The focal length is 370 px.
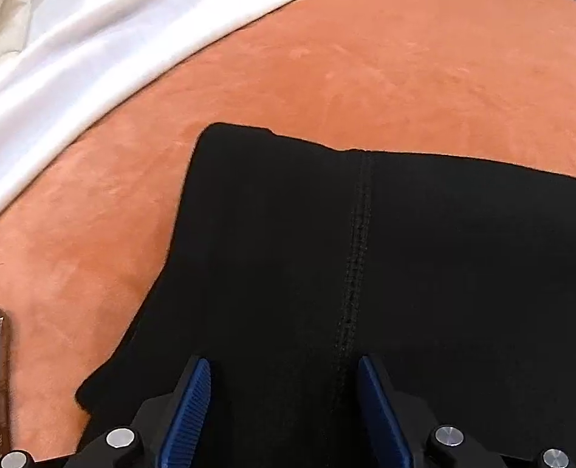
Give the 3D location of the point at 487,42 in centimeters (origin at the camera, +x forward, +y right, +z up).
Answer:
(36.2, 23.5, 23.5)

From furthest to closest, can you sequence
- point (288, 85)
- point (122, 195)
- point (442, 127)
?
point (288, 85)
point (442, 127)
point (122, 195)

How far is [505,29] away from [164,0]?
0.442 m

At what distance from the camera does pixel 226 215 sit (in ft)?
0.499

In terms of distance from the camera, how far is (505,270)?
132 mm

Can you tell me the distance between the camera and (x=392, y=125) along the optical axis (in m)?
0.237

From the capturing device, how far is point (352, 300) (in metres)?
0.127

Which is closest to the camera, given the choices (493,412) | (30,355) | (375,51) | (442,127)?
(493,412)

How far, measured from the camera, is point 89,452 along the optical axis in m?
0.060

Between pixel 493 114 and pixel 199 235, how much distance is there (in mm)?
238

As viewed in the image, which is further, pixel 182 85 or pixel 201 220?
pixel 182 85

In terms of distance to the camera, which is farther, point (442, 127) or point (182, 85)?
point (182, 85)

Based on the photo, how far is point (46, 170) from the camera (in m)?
0.229

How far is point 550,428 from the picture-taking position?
94 millimetres

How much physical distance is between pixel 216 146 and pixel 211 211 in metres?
0.036

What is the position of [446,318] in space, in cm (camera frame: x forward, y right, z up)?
(12.3, 5.7, -2.9)

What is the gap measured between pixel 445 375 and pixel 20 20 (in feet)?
1.339

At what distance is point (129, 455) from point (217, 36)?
393mm

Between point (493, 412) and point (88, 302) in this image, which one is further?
point (88, 302)

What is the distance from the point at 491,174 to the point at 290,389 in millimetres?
132

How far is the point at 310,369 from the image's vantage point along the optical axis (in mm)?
114

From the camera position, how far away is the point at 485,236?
0.139 meters

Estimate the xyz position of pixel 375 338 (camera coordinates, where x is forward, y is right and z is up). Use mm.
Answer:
(119, 29, -34)
